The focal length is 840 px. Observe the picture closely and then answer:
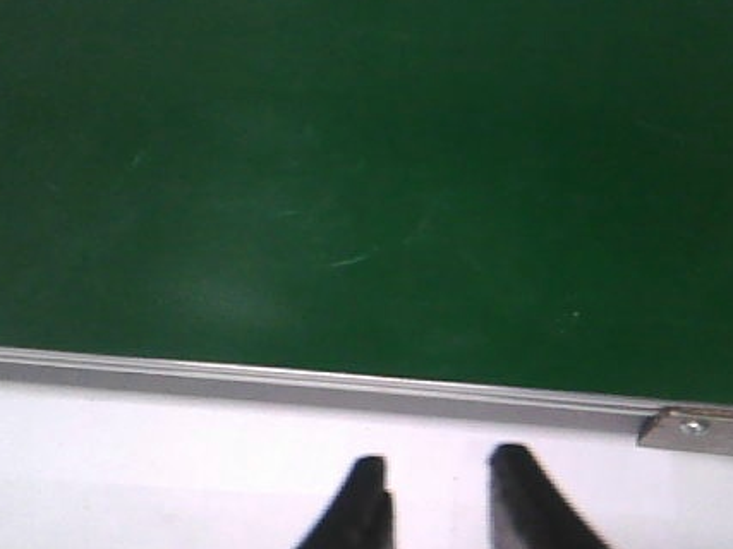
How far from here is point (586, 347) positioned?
235mm

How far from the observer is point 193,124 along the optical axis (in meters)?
0.276

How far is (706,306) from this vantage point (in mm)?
233

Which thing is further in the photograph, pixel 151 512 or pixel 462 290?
pixel 151 512

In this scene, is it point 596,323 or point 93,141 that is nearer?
point 596,323

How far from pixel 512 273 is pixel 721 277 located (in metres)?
0.059

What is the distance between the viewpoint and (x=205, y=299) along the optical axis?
0.843 feet

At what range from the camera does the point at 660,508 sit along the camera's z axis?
11.19 inches

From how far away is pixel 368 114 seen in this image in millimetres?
268

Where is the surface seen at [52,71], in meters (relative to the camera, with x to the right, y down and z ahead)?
(-0.102, -0.067, 0.289)

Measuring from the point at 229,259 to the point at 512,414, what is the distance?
0.113 metres

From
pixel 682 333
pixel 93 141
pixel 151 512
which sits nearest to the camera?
pixel 682 333

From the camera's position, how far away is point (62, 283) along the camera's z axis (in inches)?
10.45

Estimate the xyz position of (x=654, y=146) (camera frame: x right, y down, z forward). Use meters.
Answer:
(0.087, -0.039, 0.250)

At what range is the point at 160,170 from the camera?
0.894 ft

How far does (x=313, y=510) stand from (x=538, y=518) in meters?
0.224

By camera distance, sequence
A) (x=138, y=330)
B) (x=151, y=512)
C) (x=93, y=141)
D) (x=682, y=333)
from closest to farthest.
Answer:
(x=682, y=333)
(x=138, y=330)
(x=93, y=141)
(x=151, y=512)

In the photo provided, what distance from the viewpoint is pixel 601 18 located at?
266 millimetres

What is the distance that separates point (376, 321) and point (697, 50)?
0.130 metres

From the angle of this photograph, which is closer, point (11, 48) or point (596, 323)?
point (596, 323)

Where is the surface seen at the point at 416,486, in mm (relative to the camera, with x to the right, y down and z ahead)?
(18, 76, 301)

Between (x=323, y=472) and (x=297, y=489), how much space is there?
0.43 inches

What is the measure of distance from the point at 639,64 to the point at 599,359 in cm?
9.5
